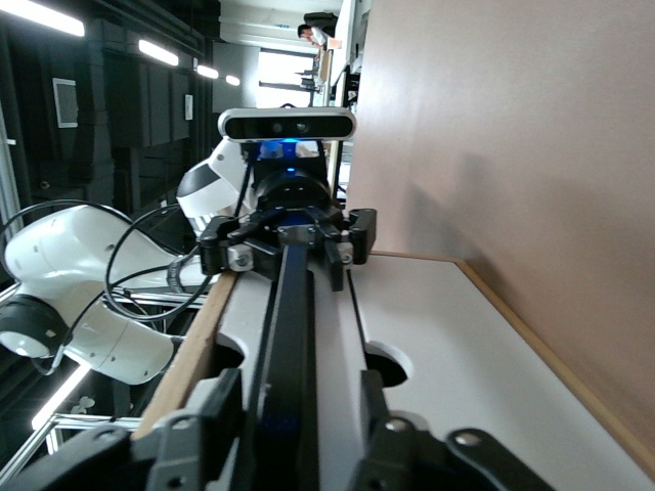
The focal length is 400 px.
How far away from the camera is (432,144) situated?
19.12 inches

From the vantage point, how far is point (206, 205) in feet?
1.522

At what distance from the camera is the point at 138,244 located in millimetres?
530

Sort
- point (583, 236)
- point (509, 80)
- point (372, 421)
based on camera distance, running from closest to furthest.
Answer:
point (372, 421) → point (583, 236) → point (509, 80)

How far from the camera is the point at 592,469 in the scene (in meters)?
0.147

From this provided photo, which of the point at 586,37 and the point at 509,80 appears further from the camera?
the point at 509,80

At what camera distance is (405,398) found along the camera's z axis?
17.3 cm

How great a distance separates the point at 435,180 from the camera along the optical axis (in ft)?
1.526

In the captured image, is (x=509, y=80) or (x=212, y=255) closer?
(x=212, y=255)

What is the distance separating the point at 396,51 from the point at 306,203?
1.852 feet

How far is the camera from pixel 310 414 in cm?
14.2

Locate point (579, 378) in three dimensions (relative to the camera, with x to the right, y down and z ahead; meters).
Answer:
(0.131, 0.069, 0.206)

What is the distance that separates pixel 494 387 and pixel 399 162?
1.658 ft

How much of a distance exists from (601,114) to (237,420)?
0.232m

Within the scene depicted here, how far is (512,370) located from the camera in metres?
0.202

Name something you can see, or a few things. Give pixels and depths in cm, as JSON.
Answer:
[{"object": "handle", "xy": [298, 297], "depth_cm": 18.6}]

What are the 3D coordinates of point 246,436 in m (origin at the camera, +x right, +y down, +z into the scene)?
(-0.029, 0.066, 0.136)

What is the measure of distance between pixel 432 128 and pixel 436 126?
0.043 ft
